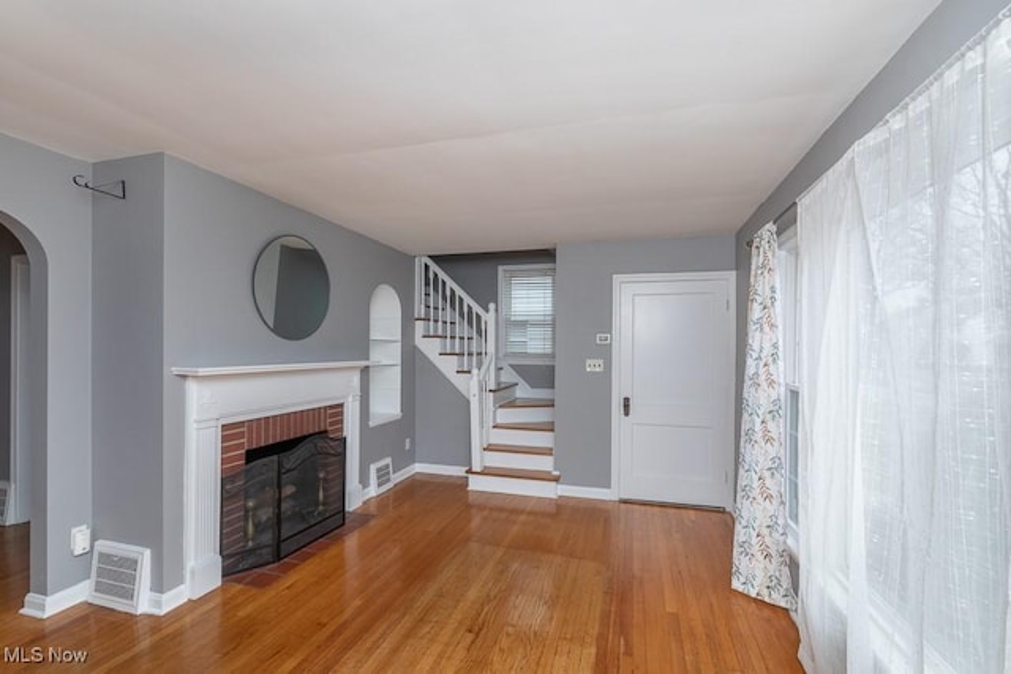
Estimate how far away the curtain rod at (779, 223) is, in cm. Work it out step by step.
Edge pixels: (744, 246), (797, 205)
Physical size ≈ 37.6 cm
Size in the image = sqrt((797 - 744)^2 + (246 - 205)^2) = 67 px
Focal length ≈ 450 px
Depth = focal length * physical size / size in the image = 450 * 37.6 / 67 = 252.5 cm
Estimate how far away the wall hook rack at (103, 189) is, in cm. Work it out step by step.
Edge pixels: (72, 182), (126, 188)
Physical size ≈ 29.7 cm
Size in the image = sqrt((126 - 72)^2 + (188 - 182)^2) = 54 px
Depth = focal length * physical size / size in the image = 450 * 29.7 / 54 = 247.5 cm
